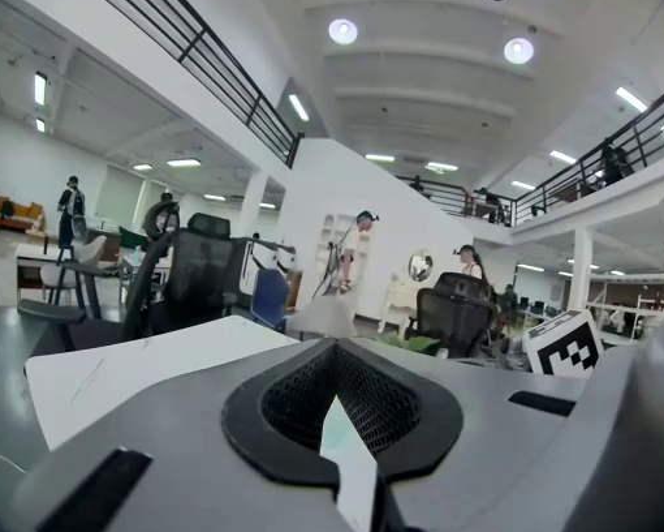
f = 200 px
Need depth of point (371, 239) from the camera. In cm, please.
347.1 centimeters.
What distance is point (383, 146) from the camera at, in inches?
256.6 inches.
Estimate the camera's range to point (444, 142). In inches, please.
211.7 inches.
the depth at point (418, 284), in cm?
328.9 centimeters.
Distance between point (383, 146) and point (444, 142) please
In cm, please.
224.5 centimeters.
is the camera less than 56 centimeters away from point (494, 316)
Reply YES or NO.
NO.
